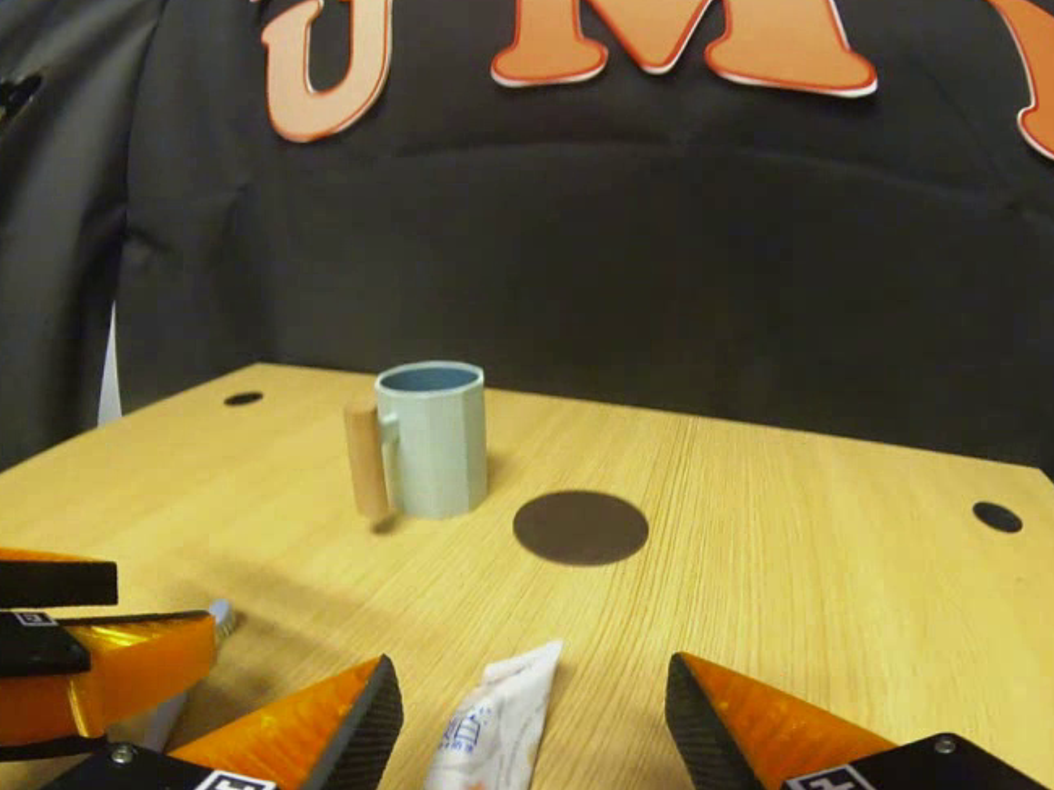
Question: Does the width of the cup exceed 7 inches? (Y/N)
Answer: N

Question: Work out which of the white toothpaste tube and the desk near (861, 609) is closer to the camera.
Answer: the white toothpaste tube

